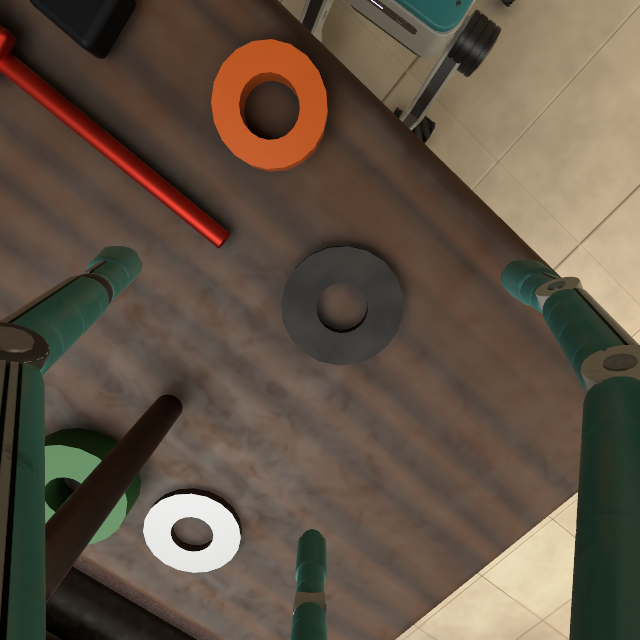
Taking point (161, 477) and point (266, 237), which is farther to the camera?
point (161, 477)

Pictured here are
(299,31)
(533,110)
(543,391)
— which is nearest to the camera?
(299,31)

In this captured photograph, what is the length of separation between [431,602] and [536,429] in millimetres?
233

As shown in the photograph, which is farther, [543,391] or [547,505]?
[547,505]

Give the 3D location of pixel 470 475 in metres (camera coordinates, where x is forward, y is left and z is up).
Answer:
(0.376, -0.149, -0.154)

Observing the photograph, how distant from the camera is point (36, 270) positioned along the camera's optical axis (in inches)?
12.78

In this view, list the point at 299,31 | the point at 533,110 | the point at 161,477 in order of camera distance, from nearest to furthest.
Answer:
the point at 299,31, the point at 161,477, the point at 533,110

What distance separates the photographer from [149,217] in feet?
1.023

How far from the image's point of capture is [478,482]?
378mm

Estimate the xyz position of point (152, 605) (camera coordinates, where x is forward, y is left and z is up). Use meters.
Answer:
(1.480, 0.655, -1.116)

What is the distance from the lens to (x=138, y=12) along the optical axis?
0.897 ft

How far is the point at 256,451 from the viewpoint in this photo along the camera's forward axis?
0.371 m

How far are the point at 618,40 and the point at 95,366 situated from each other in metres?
1.391

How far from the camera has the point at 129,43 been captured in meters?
0.279

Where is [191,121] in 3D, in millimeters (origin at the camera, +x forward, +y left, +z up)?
(292, 99, 153)

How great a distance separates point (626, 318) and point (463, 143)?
0.747m

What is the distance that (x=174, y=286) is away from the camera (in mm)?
327

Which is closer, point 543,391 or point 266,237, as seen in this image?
point 266,237

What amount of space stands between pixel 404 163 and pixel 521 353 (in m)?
0.196

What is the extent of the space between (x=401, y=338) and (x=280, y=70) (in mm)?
228

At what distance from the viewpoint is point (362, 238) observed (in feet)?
1.034

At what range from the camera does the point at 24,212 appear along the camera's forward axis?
31.2 centimetres

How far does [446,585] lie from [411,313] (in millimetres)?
313
